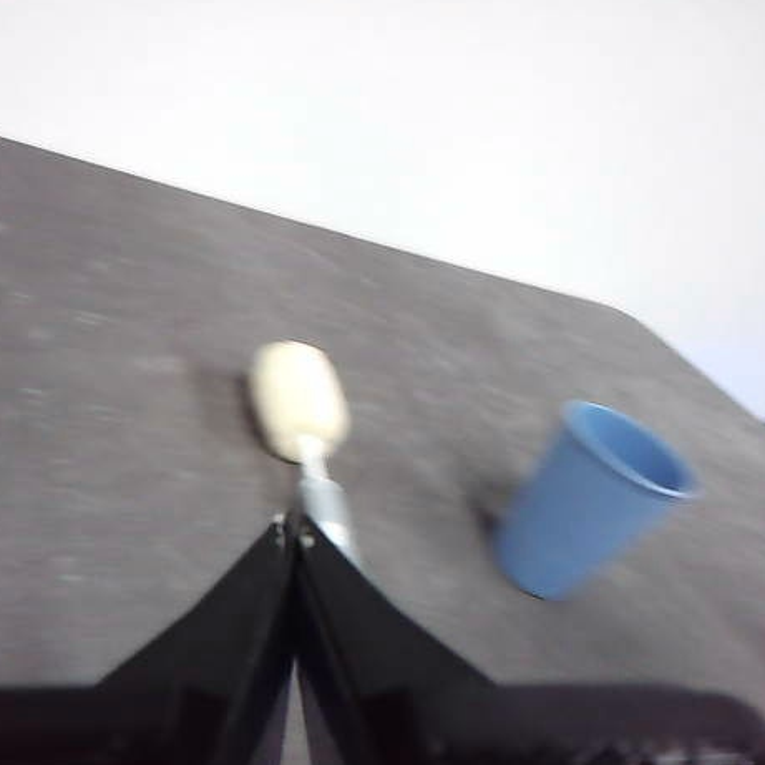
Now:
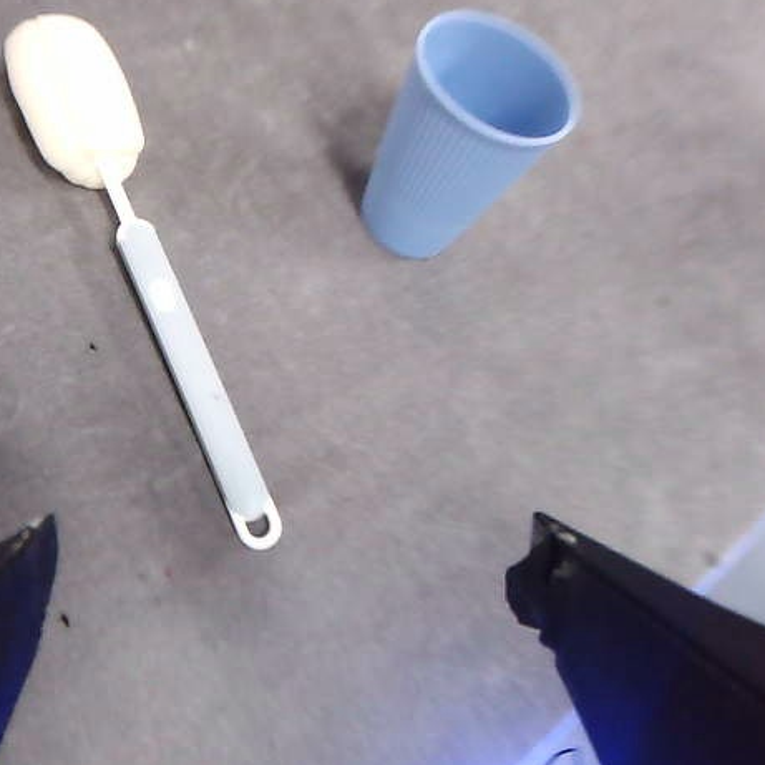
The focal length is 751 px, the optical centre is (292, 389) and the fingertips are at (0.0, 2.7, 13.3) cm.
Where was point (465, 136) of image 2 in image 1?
[604, 476]
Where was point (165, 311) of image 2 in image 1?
[335, 543]
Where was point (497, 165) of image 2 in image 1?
[628, 507]
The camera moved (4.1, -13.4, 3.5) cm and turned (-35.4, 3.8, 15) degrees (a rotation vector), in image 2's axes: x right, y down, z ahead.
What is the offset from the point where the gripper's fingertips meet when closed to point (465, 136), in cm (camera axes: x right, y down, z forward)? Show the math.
Same point in image 1: (604, 476)
Lens distortion: small
With the camera's turn undone = (604, 476) rotated by (35.4, -3.8, -15) degrees = (539, -111)
Disparity in y = -111 − 136 = -247 px
Pixels from centre = -111 − 389 = -500 px
Depth = (focal length × move down − pixels from centre × move ahead) / disparity = (751 × (-13.4) − (-500) × 3.5) / (-247) = (-10063.4 − (-1750)) / (-247) = -8313.4 / (-247) = 33.7 cm
Right of the camera = (x − centre x) × depth / focal length = (465 − 292) × 33.7 / 751 = 7.8 cm
Down from the camera = (y − centre y) × depth / focal length = (136 − 389) × 33.7 / 751 = -11.4 cm
Offset = (right, down, depth) − fingertips = (7.8, -11.4, 33.7) − (0.0, 2.7, 13.3) = (7.8, -14.1, 20.4) cm
If I closed now, would that point be between the fingertips? no
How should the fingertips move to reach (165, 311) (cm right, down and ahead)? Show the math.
Same point in image 1: (335, 543)
Lens distortion: small
With the camera's turn undone = (335, 543) rotated by (35.4, -3.8, -15) degrees = (261, 52)
Disparity in y = 52 − 311 = -259 px
Pixels from centre = 52 − 389 = -337 px
Depth = (focal length × move down − pixels from centre × move ahead) / disparity = (751 × (-13.4) − (-337) × 3.5) / (-259) = (-10063.4 − (-1179.5)) / (-259) = -8883.9 / (-259) = 34.3 cm
Right of the camera = (x − centre x) × depth / focal length = (165 − 292) × 34.3 / 751 = -5.8 cm
Down from the camera = (y − centre y) × depth / focal length = (311 − 389) × 34.3 / 751 = -3.6 cm
Offset = (right, down, depth) − fingertips = (-5.8, -3.6, 34.3) − (0.0, 2.7, 13.3) = (-5.8, -6.3, 21.0) cm
If I closed now, would that point be between the fingertips? no
